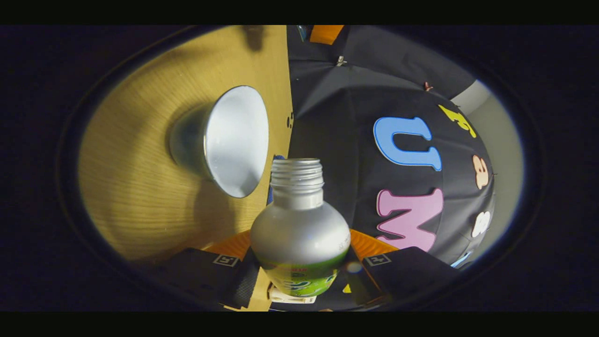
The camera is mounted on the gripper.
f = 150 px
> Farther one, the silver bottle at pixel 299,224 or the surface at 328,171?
The surface at 328,171.
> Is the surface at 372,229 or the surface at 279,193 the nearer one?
The surface at 279,193.
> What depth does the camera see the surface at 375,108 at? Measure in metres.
About 0.479 meters.
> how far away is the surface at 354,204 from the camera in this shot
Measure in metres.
About 0.495 meters.
